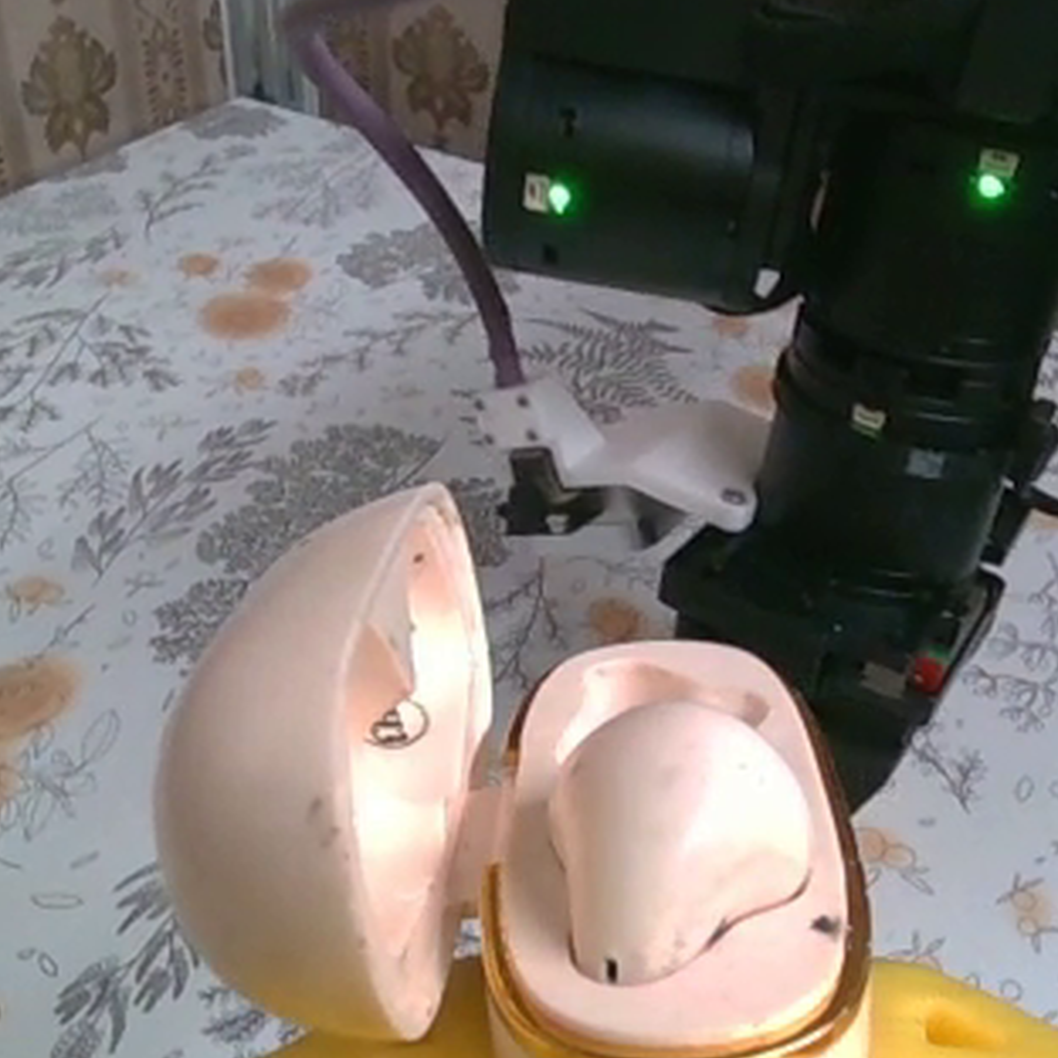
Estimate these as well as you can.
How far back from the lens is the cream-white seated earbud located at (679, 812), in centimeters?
approx. 7 cm
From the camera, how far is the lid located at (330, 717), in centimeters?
approx. 7 cm
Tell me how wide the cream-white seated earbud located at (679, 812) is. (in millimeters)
approx. 14 mm
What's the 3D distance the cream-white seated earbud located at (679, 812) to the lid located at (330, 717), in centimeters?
approx. 2 cm
